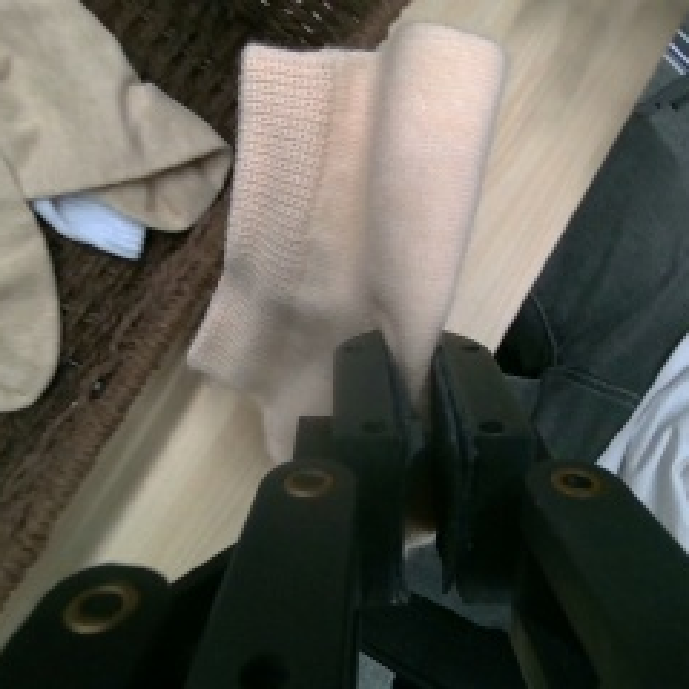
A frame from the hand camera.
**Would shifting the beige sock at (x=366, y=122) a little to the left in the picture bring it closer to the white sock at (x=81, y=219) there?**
yes

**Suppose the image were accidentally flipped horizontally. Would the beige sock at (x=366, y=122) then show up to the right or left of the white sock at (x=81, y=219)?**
left

